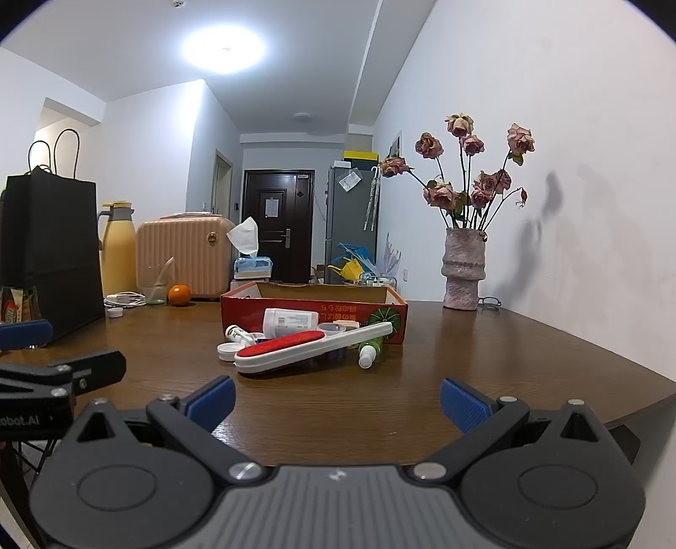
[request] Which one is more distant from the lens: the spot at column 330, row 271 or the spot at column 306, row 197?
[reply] The spot at column 306, row 197
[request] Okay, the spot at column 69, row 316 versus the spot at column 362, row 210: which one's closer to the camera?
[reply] The spot at column 69, row 316
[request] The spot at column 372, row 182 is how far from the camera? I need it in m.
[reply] 3.28 meters
